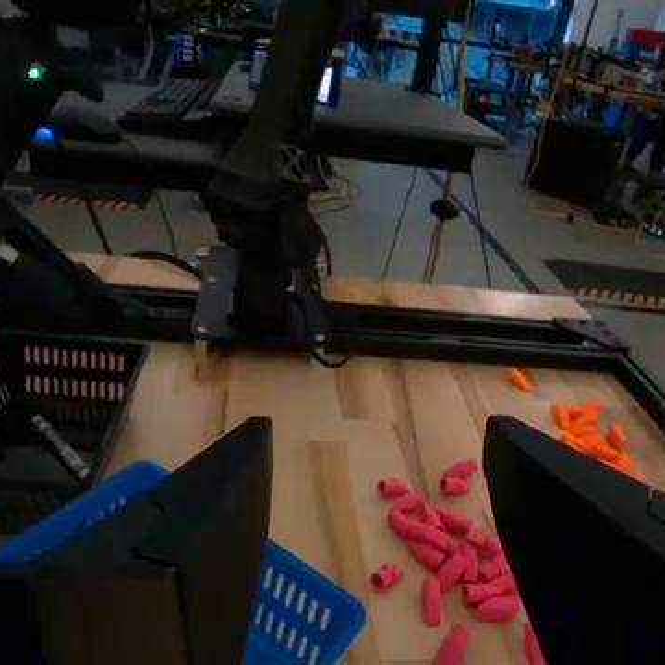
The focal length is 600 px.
> teleop check: sideways distance from claw to the slotted blue plastic basket at pixel (309, 616), in cm? Reply in plain English.
1.8 cm left to line up with the slotted blue plastic basket at pixel (309, 616).
> If the hand keeps moving straight where it points, how far until the fingertips are level with the slotted blue plastic basket at pixel (309, 616), in cm? Reply in plain English.
12.7 cm along the approach axis.
